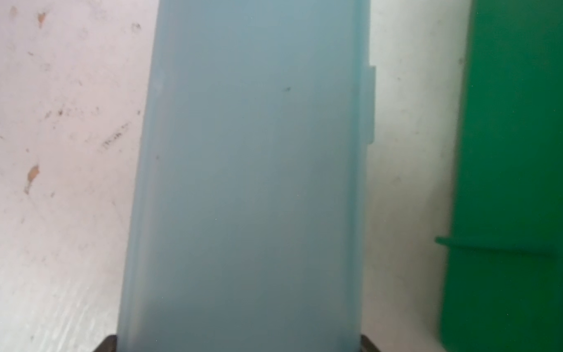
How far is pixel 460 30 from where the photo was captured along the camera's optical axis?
13.2 centimetres

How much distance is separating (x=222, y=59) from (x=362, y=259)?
0.087 meters

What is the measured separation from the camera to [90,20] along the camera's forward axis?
110 mm

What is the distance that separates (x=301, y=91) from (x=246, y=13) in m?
0.034

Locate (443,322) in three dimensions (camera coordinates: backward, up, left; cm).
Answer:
(-10.6, -5.0, -5.8)

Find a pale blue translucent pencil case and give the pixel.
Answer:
(243, 152)

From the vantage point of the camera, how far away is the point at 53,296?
0.296 ft

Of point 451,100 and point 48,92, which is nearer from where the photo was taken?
point 48,92

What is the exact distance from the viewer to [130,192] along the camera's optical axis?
10.1 centimetres

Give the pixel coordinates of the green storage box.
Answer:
(544, 161)

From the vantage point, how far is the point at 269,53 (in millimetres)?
110

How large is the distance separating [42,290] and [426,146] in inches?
6.20

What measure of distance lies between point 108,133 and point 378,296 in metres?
0.121

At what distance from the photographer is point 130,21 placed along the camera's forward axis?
0.113 metres

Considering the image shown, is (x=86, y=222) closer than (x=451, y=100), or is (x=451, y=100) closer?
(x=86, y=222)

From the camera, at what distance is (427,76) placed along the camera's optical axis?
12.7cm

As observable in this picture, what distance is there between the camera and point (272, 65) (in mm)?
110

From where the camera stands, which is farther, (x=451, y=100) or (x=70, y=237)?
(x=451, y=100)

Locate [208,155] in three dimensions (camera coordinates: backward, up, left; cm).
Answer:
(-10.2, 0.7, 2.8)
